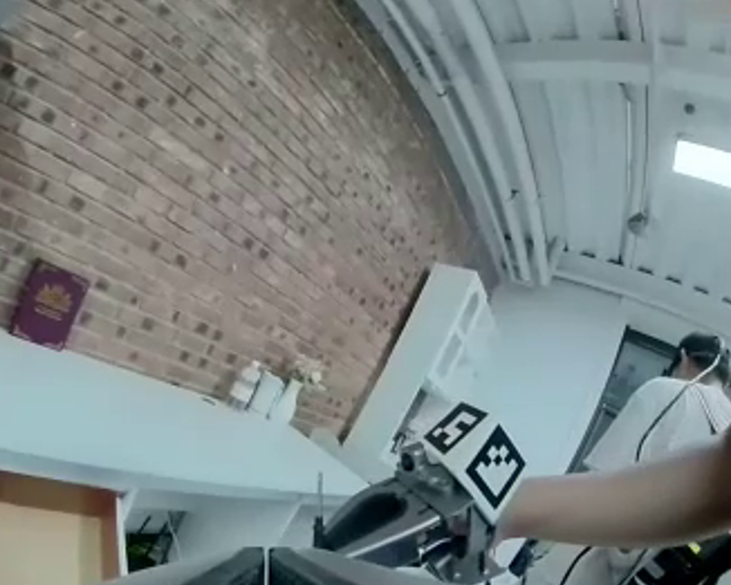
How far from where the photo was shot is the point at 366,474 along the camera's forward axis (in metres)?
1.654

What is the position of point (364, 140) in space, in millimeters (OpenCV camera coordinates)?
(17, -686, 1574)

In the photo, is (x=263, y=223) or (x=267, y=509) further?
(x=263, y=223)

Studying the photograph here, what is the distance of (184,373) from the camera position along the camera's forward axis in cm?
105.2

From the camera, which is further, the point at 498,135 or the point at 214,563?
the point at 498,135

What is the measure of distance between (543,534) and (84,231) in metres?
1.126

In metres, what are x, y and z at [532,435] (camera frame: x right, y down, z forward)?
(1.341, 1.019, 2.491)

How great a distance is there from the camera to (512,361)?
286.3 cm

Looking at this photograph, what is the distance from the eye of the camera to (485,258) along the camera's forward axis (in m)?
2.969

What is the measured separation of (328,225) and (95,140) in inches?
36.89

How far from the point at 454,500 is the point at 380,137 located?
5.466 feet

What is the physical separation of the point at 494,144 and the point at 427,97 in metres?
0.437

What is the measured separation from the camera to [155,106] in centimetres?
86.0

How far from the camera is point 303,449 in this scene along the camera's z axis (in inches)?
44.73

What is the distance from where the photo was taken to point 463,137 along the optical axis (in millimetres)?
1965

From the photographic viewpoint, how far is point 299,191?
1333mm

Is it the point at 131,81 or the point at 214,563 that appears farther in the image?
the point at 131,81

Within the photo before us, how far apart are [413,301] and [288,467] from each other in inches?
57.21

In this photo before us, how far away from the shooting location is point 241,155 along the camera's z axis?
1.112 meters

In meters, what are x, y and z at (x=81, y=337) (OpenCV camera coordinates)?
(-0.808, 0.089, 0.758)

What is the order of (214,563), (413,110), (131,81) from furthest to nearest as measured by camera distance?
1. (413,110)
2. (131,81)
3. (214,563)

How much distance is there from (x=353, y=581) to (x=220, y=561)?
0.125 ft

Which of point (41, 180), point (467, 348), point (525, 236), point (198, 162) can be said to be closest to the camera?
point (41, 180)
